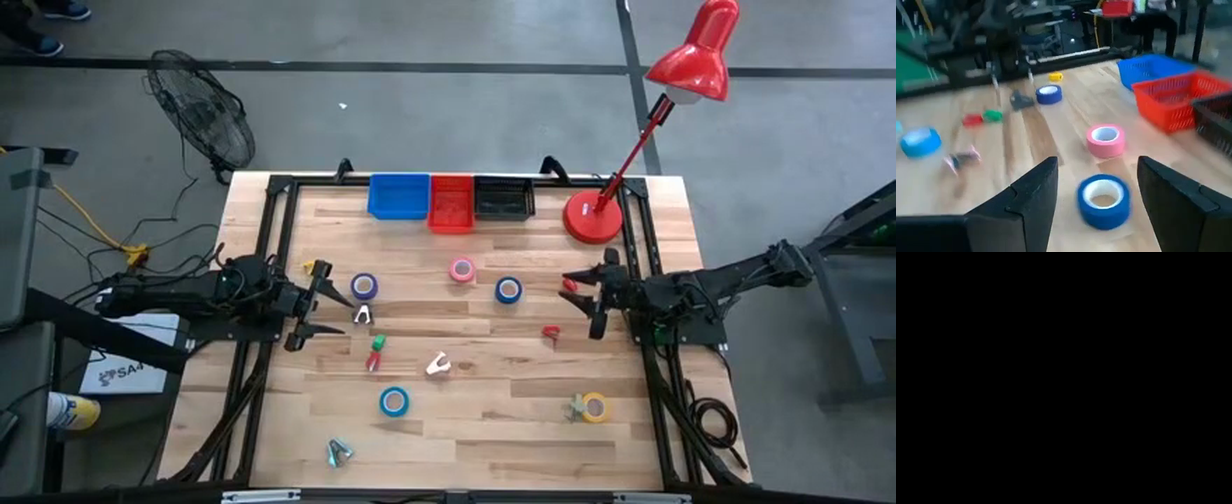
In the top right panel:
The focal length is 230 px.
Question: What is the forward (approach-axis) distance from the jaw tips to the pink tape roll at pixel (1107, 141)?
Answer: 24.1 cm.

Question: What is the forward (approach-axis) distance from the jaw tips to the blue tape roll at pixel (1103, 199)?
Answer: 13.6 cm.

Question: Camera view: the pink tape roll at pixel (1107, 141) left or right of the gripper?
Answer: Right.

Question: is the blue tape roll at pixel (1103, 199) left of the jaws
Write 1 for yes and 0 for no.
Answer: 0

